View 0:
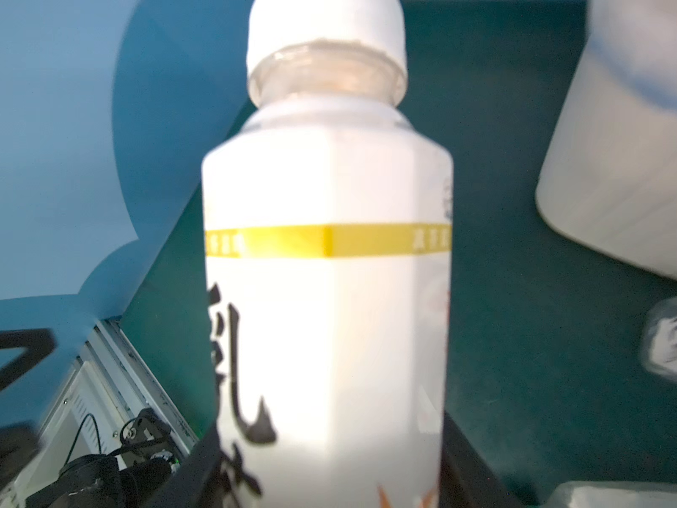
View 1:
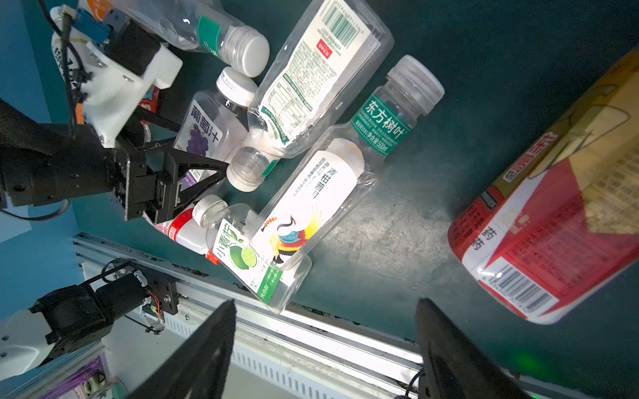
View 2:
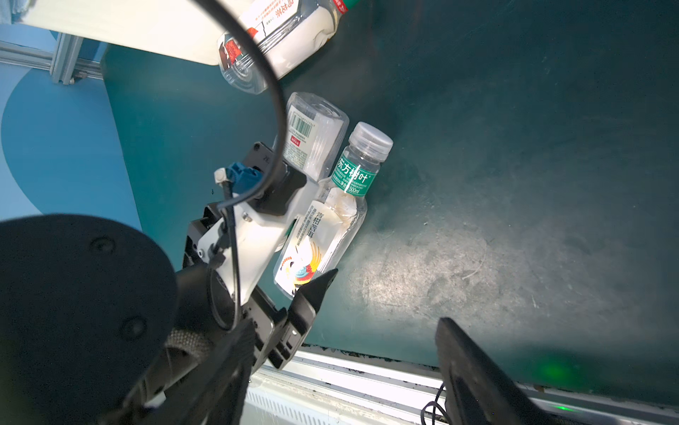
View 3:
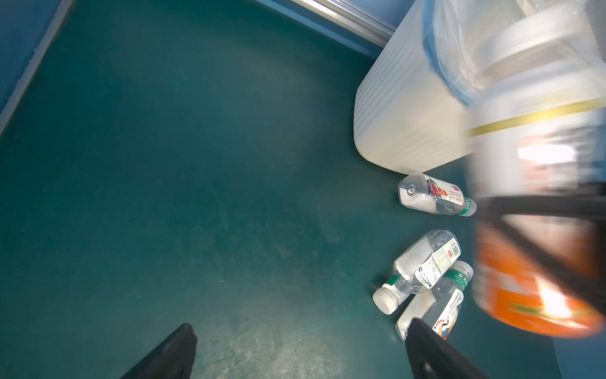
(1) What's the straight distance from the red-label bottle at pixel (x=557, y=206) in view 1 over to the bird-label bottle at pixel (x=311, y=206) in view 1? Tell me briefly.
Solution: Around 14.7 centimeters, point to point.
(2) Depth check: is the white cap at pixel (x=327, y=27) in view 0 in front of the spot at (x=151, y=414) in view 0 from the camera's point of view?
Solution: Yes.
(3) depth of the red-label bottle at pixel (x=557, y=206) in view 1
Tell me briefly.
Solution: It's about 11.8 centimeters away.
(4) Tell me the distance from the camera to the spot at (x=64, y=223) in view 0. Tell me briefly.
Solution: It's about 43.4 centimeters away.
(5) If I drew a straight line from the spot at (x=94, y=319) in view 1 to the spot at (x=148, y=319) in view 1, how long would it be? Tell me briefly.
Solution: They're about 16.1 centimeters apart.
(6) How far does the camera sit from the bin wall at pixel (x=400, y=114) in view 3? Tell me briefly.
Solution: It's 33.5 centimeters away.
